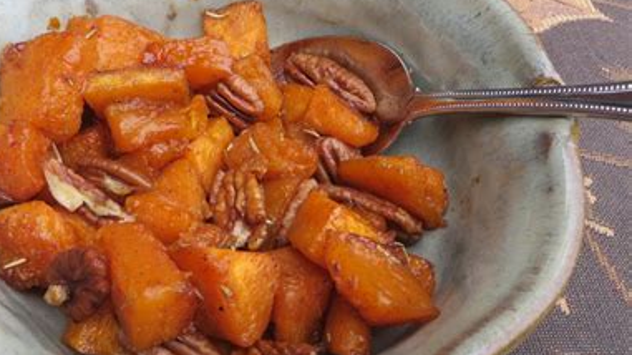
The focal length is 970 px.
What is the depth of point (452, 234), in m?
0.29
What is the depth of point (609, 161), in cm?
35.3
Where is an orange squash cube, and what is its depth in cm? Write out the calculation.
Pixel: (145, 286)
Endpoints: (118, 223), (168, 339)
Apparent span = sqrt((168 - 118)**2 + (339 - 223)**2) = 126 px
True span ~ 3.4 cm
Distance = focal length * true span / apparent span = 970 * 3.4 / 126 = 26.2 cm
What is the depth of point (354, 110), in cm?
32.3
